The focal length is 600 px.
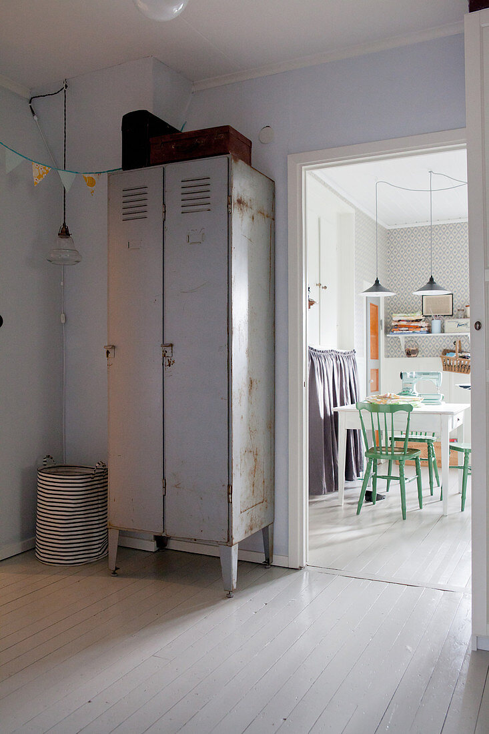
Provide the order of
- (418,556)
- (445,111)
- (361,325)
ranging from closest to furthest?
(445,111), (418,556), (361,325)

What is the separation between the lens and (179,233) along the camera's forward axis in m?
2.94

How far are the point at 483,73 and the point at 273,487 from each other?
2.16 m

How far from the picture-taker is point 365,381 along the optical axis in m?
6.53

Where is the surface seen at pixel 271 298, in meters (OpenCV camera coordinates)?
(0.14, -0.37, 3.26)

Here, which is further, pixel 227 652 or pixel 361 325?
pixel 361 325

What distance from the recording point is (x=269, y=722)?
1831 millimetres

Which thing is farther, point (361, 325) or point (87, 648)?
point (361, 325)

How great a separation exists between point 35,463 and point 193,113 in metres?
2.28

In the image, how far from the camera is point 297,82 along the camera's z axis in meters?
3.24

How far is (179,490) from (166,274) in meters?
1.06

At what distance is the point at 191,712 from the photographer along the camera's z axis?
1.88 meters

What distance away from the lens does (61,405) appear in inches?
148

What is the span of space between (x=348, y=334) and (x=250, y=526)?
3385 millimetres

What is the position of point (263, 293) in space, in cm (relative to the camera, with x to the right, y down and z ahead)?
(10, -38, 316)

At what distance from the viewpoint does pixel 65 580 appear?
9.91 ft

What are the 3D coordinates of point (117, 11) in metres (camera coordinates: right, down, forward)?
(-0.60, -1.67, 2.82)

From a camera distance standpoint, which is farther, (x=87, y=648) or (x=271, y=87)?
(x=271, y=87)

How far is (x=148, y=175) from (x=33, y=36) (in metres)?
0.91

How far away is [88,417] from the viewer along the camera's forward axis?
12.1 feet

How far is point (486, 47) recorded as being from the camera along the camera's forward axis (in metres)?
2.31

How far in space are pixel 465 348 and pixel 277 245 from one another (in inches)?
171

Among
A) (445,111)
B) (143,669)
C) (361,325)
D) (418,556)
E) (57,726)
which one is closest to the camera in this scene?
(57,726)
